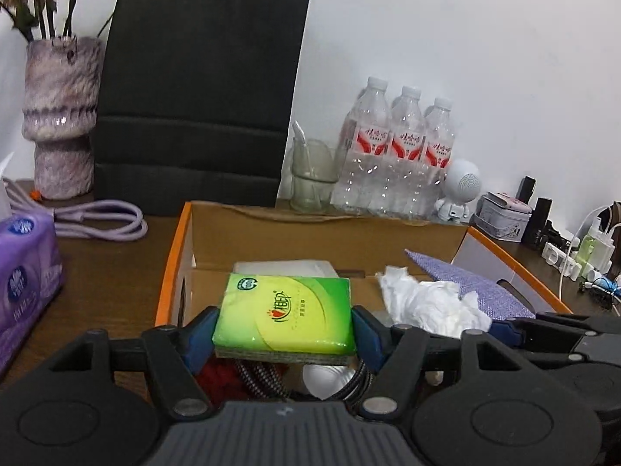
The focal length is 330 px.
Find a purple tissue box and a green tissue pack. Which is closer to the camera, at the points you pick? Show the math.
Purple tissue box: pixel (9, 275), depth ≈ 16.1 cm
Green tissue pack: pixel (271, 318), depth ≈ 13.9 cm
Depths: 13.9 < 16.1
Closer to the camera: green tissue pack
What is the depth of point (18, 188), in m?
0.338
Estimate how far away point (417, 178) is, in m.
0.518
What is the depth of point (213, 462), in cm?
4.3
